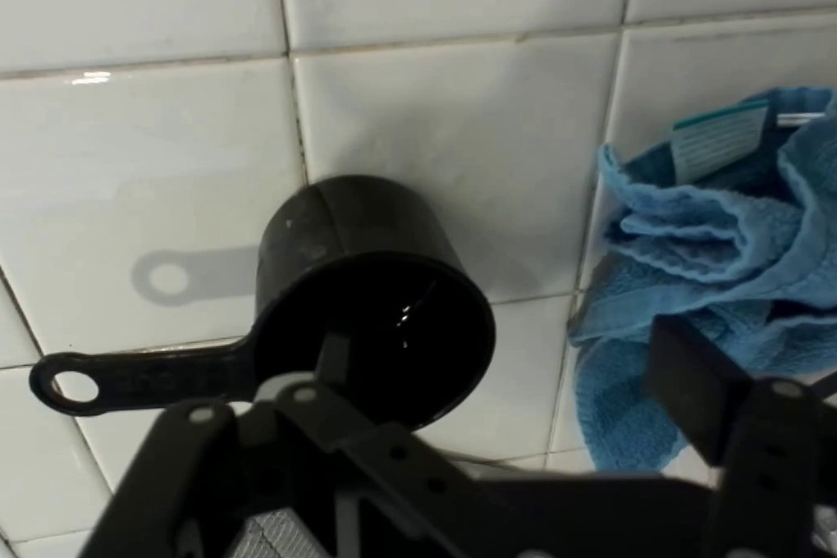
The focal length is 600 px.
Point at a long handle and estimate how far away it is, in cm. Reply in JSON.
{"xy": [144, 380], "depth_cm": 17.3}
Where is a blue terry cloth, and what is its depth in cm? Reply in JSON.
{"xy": [756, 236], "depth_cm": 17.7}
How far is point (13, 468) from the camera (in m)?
0.270
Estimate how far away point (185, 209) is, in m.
0.211
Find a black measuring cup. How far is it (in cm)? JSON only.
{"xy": [370, 302], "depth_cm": 20.4}
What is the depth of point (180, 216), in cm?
21.2
